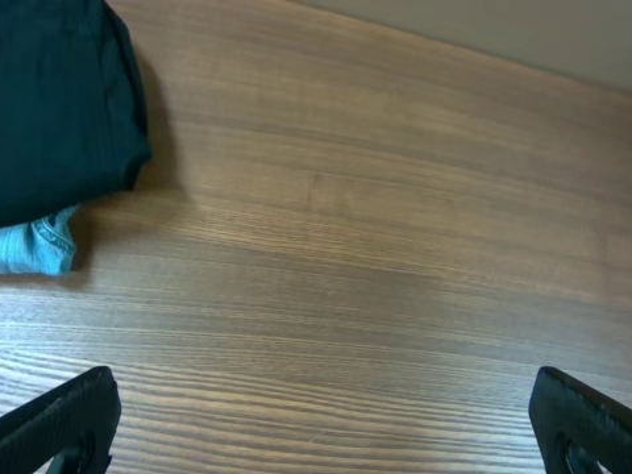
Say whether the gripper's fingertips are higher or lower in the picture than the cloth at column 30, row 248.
In the picture, the gripper's fingertips appear lower than the cloth at column 30, row 248.
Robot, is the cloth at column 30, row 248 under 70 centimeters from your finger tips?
Yes.
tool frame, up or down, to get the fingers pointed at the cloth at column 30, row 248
The gripper should go down.
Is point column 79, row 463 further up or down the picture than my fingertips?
Point column 79, row 463 is further down in the picture.
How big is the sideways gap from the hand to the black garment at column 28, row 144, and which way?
Estimate: 229 millimeters to the left.
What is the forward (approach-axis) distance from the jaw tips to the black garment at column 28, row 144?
Close to 248 millimeters.
